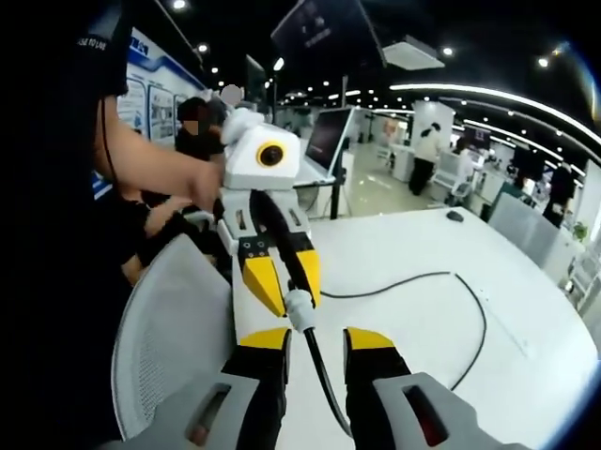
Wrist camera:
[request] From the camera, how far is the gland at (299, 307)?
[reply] About 13 centimetres.
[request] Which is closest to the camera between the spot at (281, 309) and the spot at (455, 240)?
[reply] The spot at (281, 309).
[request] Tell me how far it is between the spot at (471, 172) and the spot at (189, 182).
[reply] About 345 centimetres.
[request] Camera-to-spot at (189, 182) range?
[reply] About 22 centimetres.
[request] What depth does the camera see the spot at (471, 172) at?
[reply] About 221 centimetres.
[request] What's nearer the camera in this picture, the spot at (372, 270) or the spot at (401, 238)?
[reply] The spot at (372, 270).
